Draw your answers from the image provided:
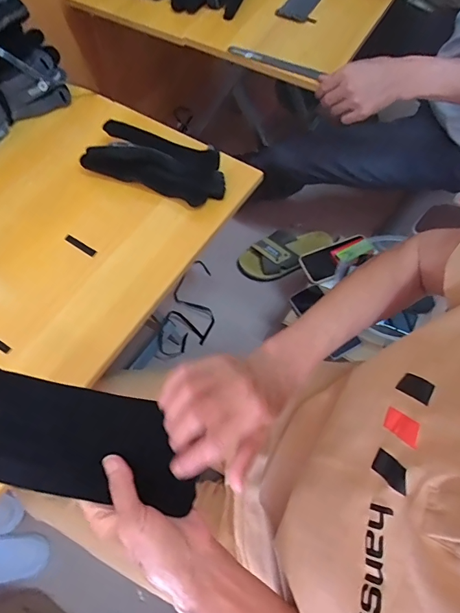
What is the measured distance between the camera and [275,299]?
104.6 centimetres

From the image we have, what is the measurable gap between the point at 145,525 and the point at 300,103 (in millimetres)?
1216

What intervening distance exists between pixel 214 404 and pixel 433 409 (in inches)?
5.86

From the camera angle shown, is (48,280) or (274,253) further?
(274,253)

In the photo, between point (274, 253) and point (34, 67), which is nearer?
point (34, 67)

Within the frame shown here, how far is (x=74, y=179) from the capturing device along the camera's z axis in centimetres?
59.2

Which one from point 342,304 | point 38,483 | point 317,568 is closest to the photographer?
point 317,568

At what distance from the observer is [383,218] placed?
4.102 feet

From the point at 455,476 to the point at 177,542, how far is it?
19.6 centimetres

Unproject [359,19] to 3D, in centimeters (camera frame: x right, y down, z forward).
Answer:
(29.5, -65.6, 90.2)

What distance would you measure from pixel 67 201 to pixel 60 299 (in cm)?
15.8

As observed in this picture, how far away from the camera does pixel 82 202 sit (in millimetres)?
573

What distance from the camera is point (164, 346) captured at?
3.247 ft

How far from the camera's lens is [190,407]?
11.61 inches

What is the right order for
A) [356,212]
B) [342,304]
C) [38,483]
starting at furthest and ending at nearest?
[356,212] → [342,304] → [38,483]

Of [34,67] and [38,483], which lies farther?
[34,67]

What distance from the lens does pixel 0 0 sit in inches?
22.01

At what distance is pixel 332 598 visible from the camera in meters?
0.26

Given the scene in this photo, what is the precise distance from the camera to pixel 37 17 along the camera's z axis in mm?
828

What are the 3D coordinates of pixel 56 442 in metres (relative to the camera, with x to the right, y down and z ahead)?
(-0.140, 0.110, 0.320)

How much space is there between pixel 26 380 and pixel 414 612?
1.018ft

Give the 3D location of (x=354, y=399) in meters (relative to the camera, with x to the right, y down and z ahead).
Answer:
(0.107, 0.080, 0.341)

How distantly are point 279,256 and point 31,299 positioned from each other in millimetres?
680
